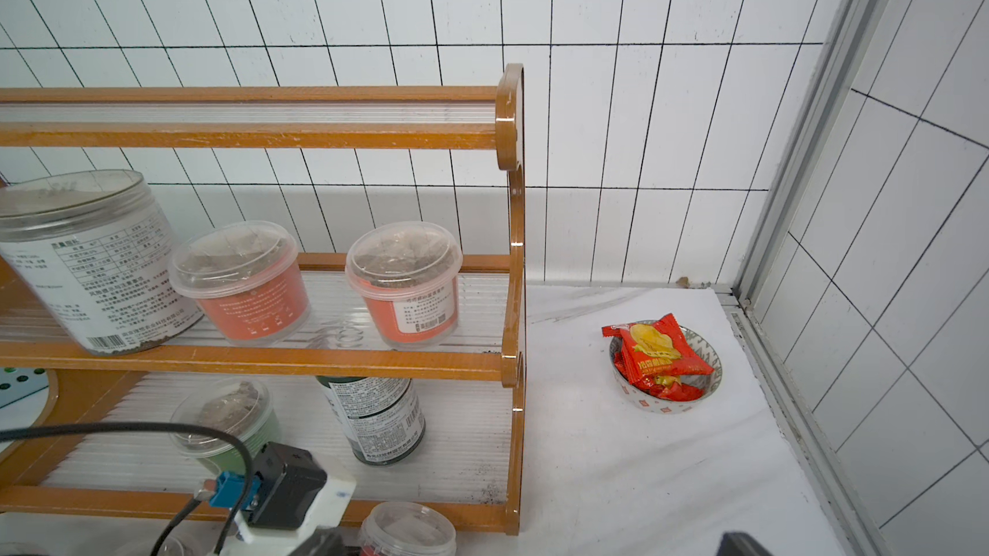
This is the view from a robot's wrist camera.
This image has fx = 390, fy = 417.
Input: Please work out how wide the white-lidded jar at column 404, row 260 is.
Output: It's about 72 mm across.
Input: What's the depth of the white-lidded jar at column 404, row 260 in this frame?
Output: I'd estimate 266 mm.
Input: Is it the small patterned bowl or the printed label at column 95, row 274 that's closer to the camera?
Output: The printed label is the nearer one.
